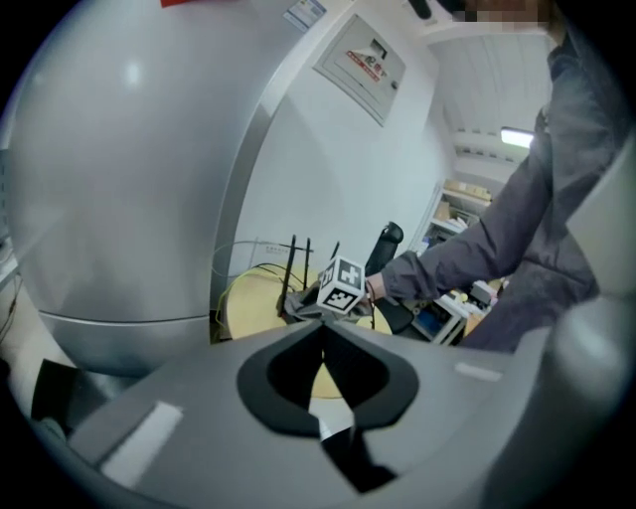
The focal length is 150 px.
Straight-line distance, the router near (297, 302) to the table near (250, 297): 15.8 cm.
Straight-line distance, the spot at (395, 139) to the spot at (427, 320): 223.4 cm.
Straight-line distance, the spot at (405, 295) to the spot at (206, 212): 42.9 cm.
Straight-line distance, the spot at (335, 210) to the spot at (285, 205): 26.4 cm.
